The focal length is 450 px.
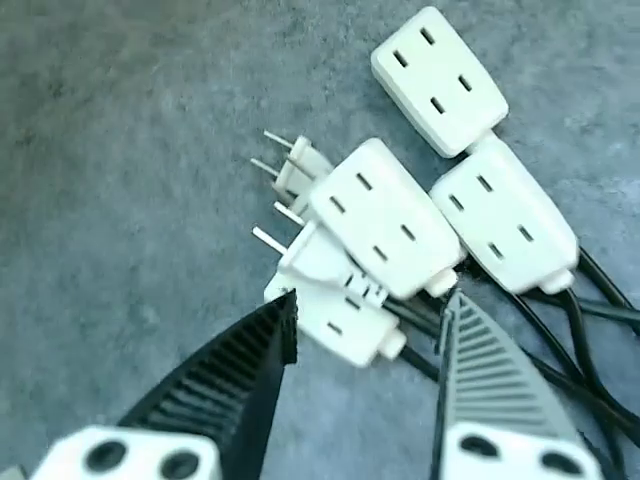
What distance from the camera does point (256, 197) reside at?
0.641 feet

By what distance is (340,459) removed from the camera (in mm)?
193

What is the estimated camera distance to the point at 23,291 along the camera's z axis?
0.734 feet

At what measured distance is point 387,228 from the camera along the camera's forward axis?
143mm

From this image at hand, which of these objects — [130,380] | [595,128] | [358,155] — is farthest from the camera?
[130,380]

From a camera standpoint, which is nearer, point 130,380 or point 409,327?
point 409,327

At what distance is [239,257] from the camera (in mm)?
198

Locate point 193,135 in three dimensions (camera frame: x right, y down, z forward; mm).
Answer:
(-56, -46, 200)

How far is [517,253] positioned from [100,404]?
19.8 cm

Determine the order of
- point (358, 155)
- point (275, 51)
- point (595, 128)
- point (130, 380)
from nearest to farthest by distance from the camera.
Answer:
point (358, 155), point (595, 128), point (275, 51), point (130, 380)

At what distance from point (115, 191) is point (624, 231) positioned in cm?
21.2

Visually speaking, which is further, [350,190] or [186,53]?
[186,53]

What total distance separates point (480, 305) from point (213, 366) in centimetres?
11.8

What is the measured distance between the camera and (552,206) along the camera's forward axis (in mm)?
153

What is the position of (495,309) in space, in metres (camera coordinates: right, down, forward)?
(0.069, 0.027, 0.177)

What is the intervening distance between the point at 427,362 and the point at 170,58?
17.1 centimetres

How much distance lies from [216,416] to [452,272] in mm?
97

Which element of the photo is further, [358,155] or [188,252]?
[188,252]

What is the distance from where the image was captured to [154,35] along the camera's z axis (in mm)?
202

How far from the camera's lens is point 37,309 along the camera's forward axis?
0.731ft

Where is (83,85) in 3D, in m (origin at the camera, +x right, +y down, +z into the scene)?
(-0.110, -0.072, 0.211)

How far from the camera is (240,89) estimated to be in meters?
0.195

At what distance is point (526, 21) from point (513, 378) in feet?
0.460
